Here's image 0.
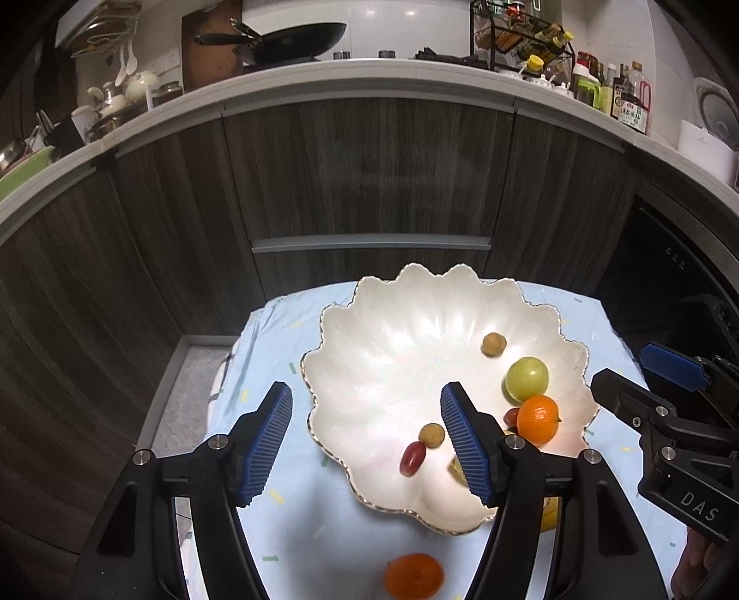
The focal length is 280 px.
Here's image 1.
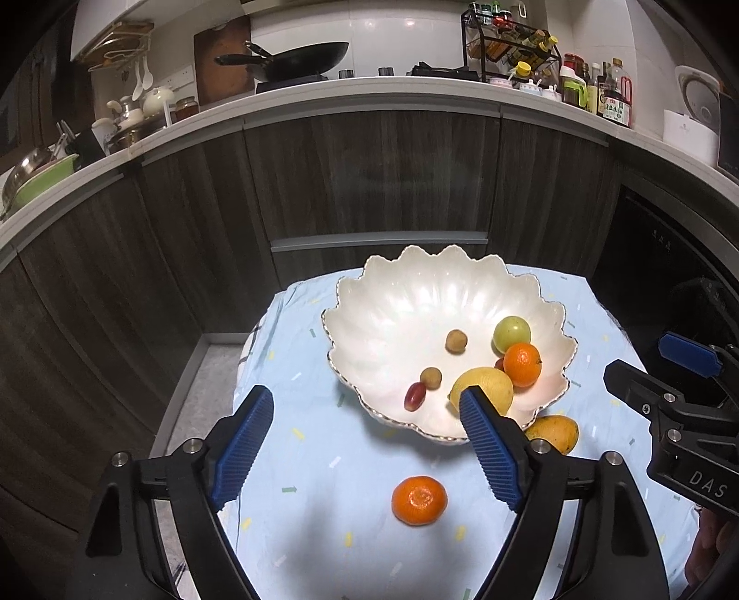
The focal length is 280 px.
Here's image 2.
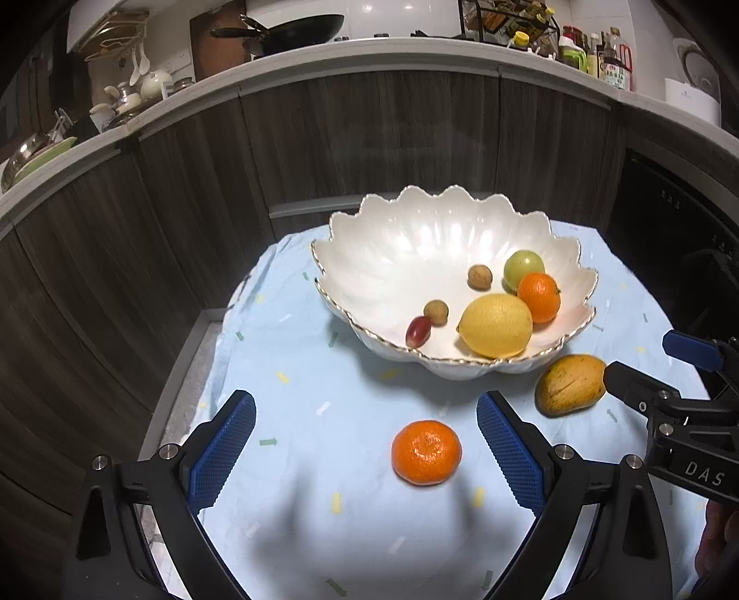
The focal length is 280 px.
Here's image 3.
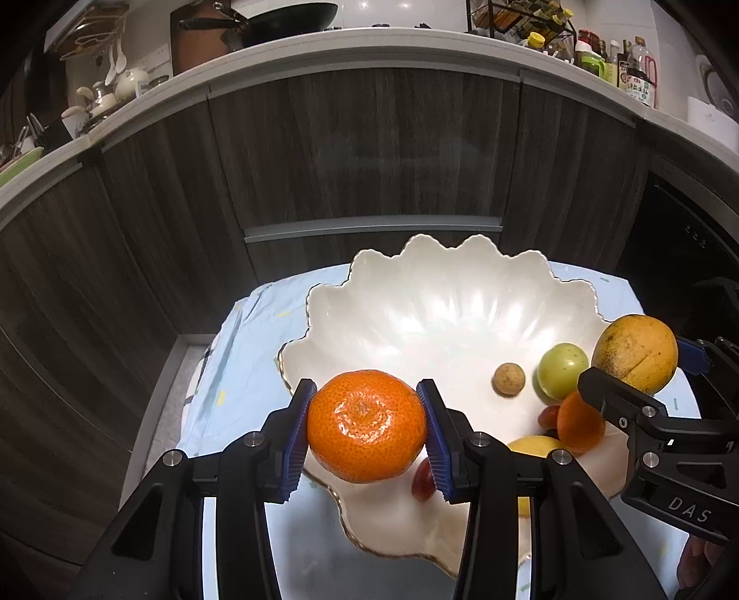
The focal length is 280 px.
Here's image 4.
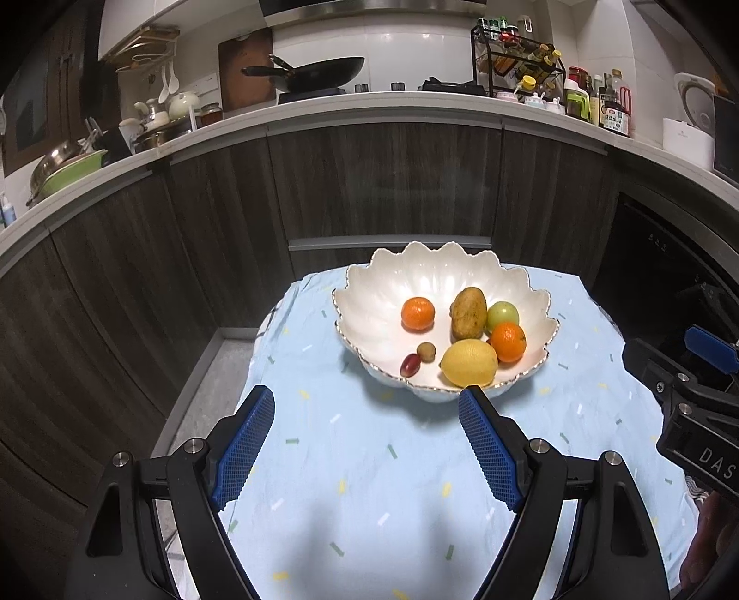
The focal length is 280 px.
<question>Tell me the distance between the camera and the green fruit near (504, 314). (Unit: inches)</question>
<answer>13.1</answer>
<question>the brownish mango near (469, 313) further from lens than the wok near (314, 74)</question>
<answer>Nope.</answer>
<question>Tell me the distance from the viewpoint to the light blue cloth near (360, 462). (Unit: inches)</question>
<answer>9.7</answer>
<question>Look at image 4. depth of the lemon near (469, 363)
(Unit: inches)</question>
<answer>10.7</answer>
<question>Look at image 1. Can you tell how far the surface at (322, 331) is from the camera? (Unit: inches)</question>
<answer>14.7</answer>
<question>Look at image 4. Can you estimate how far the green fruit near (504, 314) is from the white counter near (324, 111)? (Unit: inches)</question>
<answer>22.7</answer>
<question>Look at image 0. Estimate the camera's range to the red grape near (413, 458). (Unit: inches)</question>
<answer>8.5</answer>
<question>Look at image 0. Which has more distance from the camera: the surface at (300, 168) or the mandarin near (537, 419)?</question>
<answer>surface at (300, 168)</answer>
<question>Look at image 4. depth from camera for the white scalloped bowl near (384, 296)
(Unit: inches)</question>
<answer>16.5</answer>
